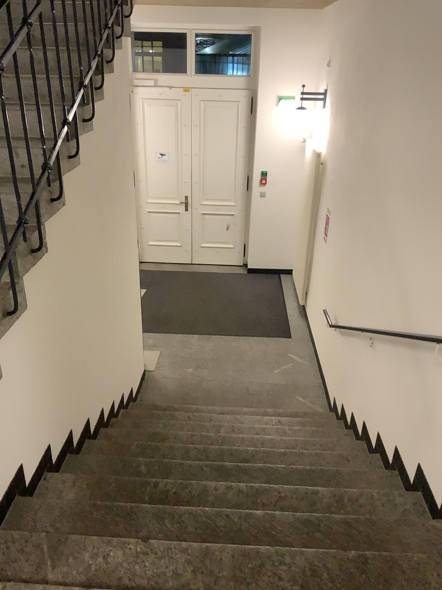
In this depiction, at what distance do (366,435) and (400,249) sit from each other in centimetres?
139

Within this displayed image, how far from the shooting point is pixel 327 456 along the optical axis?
3.05 meters

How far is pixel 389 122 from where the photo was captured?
3225 millimetres

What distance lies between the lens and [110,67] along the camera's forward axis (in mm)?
3438

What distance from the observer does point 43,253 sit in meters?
2.32

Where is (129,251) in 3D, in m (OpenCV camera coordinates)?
(-0.81, -0.33, 4.35)

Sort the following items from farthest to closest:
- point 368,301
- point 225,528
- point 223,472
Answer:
1. point 368,301
2. point 223,472
3. point 225,528

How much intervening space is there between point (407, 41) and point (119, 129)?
2133 mm

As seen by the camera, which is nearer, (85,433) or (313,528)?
(313,528)

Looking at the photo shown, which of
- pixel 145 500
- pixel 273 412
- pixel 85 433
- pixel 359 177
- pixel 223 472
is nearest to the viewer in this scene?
pixel 145 500

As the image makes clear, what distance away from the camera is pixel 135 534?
1.90 meters

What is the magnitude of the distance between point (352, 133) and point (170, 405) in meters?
2.87

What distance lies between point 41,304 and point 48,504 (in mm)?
908

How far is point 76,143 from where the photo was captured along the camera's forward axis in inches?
103

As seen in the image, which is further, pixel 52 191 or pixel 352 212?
pixel 352 212

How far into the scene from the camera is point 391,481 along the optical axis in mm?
2600

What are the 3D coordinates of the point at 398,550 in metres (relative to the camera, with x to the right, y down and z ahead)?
(0.69, 1.02, 1.90)

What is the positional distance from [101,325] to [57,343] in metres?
0.91

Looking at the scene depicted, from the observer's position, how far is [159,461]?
9.30 feet

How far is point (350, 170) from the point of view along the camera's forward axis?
13.8ft

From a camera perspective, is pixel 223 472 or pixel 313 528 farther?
pixel 223 472

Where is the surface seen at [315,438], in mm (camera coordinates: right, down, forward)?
(684, 1071, 3508)

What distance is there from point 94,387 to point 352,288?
213 centimetres
